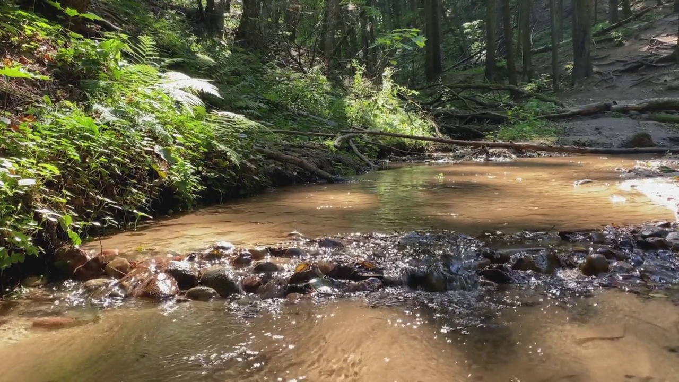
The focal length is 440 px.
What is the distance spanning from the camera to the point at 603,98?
1689 cm

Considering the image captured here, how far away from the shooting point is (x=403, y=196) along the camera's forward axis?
223 inches

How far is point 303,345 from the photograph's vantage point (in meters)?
2.04

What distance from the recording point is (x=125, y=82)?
5332 mm

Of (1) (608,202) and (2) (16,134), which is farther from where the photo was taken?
(1) (608,202)

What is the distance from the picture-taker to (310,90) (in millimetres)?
11328

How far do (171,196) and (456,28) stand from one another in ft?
95.0

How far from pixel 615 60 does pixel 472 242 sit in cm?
2116

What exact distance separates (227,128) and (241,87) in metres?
4.34

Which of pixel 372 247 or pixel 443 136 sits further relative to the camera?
pixel 443 136

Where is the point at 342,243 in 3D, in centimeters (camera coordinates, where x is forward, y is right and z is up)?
(347, 3, -41)

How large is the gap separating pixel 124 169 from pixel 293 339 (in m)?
2.78

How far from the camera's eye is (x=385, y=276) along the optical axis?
2852mm

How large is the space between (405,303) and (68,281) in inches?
88.2

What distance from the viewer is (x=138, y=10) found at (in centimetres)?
1019

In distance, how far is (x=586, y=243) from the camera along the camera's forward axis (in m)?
3.29

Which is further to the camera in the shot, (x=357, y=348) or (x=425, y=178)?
(x=425, y=178)

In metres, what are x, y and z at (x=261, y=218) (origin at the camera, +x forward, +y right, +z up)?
(4.59, -0.82, -0.29)

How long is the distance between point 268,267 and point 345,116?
858 cm

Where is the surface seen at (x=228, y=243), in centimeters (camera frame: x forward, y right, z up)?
(353, -90, -42)

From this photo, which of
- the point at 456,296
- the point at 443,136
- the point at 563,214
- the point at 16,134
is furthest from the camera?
the point at 443,136

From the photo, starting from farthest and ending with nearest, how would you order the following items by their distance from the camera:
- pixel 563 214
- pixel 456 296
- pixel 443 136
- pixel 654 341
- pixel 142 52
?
1. pixel 443 136
2. pixel 142 52
3. pixel 563 214
4. pixel 456 296
5. pixel 654 341

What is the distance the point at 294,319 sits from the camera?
233cm
